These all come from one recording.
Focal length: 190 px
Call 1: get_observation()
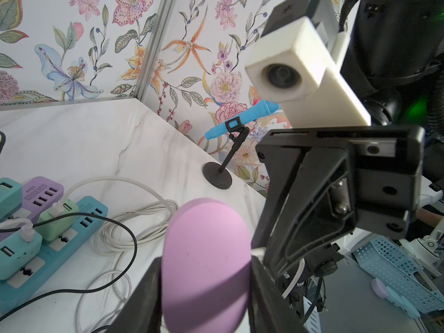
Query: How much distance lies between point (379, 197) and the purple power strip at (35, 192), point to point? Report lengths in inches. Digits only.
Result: 16.6
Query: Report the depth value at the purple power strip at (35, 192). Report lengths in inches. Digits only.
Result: 10.7
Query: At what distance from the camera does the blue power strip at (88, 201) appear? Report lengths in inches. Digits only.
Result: 12.2
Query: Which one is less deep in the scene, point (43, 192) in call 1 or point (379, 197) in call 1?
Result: point (379, 197) in call 1
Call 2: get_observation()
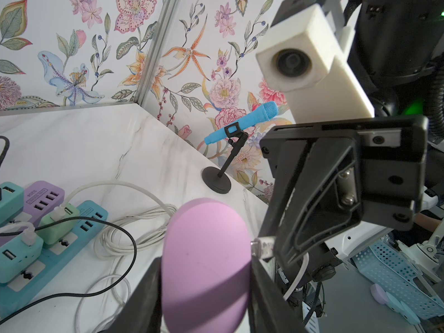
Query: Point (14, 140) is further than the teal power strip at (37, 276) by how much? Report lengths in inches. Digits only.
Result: 5.3
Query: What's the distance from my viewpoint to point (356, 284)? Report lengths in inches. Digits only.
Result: 26.3
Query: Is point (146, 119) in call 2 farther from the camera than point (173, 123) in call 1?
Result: No.
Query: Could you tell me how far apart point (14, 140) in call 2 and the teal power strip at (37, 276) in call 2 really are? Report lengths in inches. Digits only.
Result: 11.8
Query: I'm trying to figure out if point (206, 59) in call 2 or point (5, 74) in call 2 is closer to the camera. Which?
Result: point (5, 74) in call 2
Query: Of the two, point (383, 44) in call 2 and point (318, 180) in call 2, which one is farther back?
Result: point (383, 44) in call 2
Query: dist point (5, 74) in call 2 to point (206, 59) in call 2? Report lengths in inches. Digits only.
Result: 22.2
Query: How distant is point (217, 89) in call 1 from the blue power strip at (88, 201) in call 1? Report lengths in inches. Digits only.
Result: 22.4
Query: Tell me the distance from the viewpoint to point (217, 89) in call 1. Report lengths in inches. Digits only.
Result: 28.2
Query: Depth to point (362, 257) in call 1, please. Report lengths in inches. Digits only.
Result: 28.7
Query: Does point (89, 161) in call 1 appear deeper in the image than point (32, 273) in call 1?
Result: Yes.
